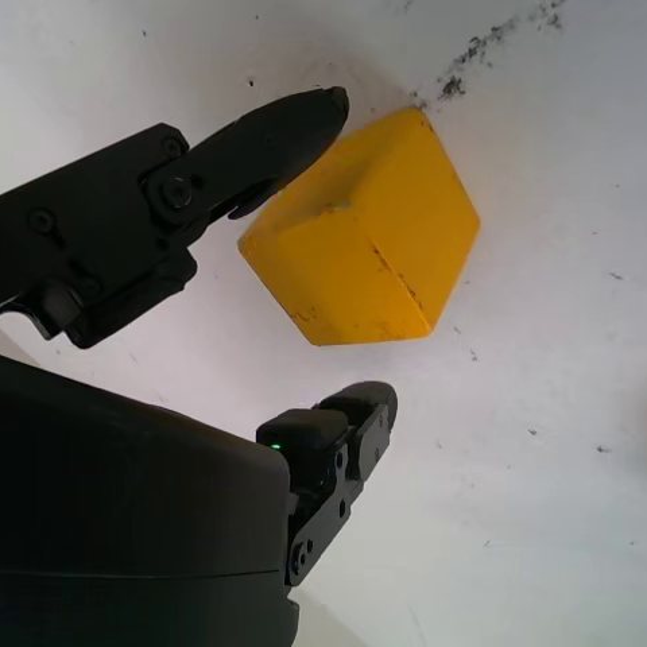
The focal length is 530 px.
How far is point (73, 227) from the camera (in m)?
0.08
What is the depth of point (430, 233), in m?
0.15
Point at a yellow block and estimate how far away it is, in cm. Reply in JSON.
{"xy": [361, 248], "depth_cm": 13.7}
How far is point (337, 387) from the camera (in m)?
0.29
